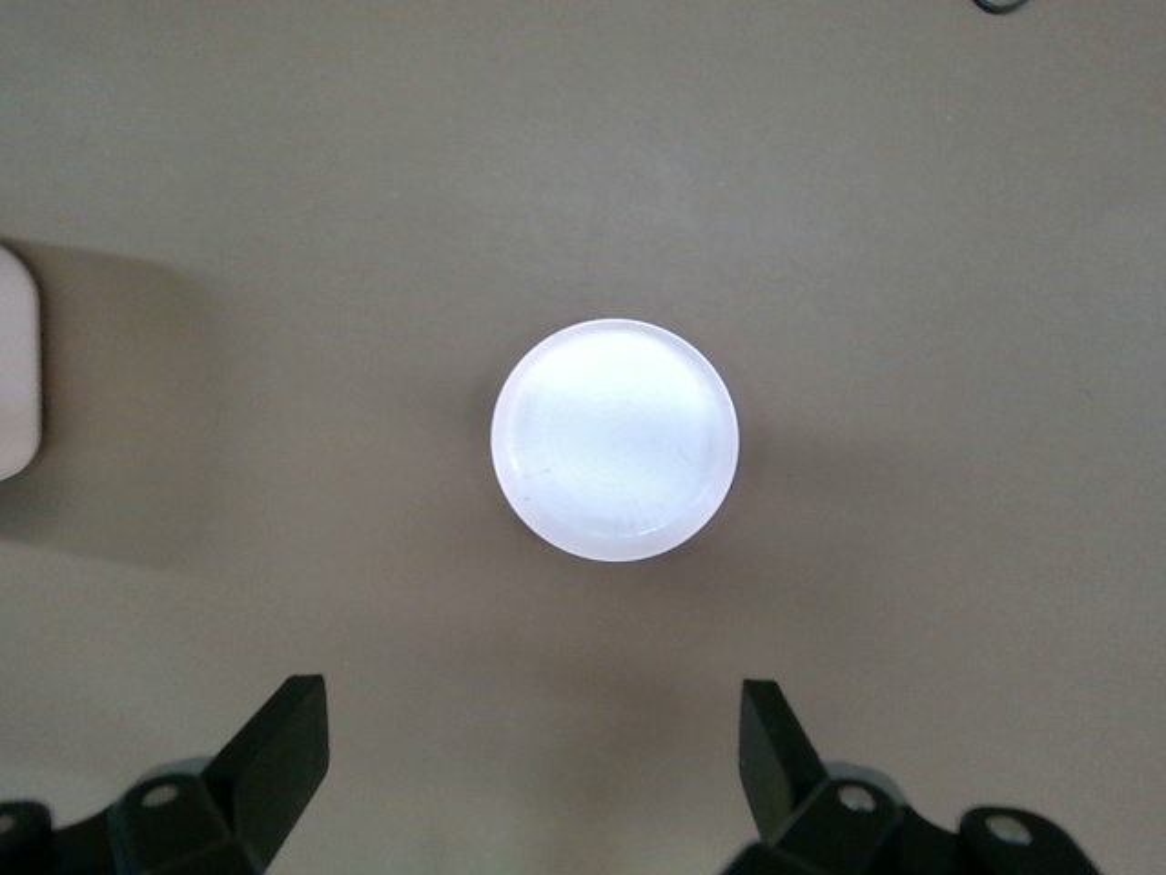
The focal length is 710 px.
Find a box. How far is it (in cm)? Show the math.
Location: (17, 385)
Edge pixels: (21, 259), (21, 471)
Span in pixels = 471 − 259 = 212 px
True span ≈ 16.9 cm
Distance = focal length × true span / span in pixels = 710 × 16.9 / 212 = 56.6 cm
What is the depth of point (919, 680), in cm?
56.2
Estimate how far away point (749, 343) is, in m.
0.526
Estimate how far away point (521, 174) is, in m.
0.518
